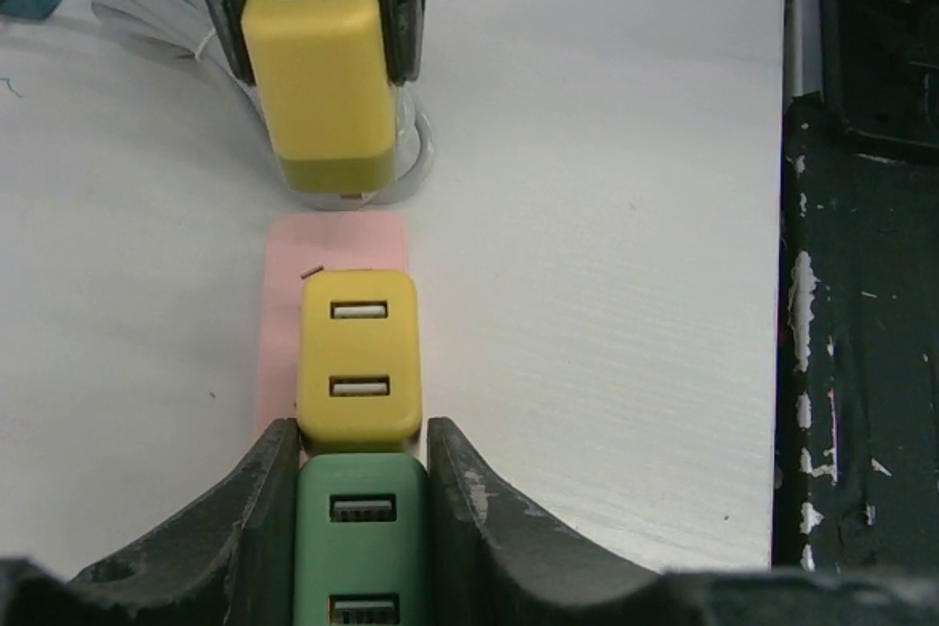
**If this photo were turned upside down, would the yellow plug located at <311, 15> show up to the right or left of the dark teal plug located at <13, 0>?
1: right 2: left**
2

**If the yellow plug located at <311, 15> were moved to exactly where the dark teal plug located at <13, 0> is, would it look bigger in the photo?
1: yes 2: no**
2

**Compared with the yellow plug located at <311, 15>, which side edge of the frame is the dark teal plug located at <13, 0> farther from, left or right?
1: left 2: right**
2

